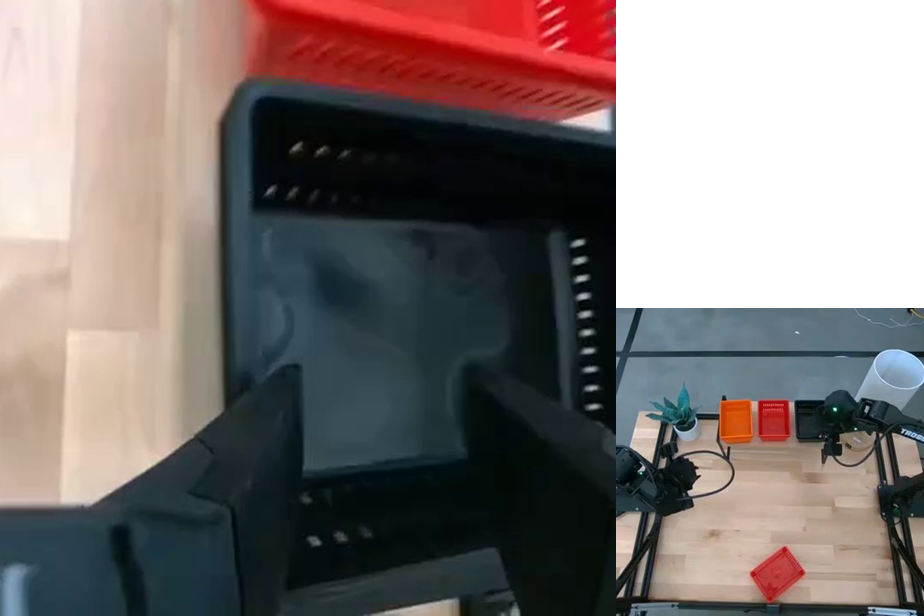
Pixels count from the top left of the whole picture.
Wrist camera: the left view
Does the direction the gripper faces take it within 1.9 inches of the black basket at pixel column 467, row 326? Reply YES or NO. NO.
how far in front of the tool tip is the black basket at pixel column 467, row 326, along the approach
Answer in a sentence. The forward distance from the fingertips along the gripper's pointing direction to the black basket at pixel column 467, row 326 is 20.9 centimetres.
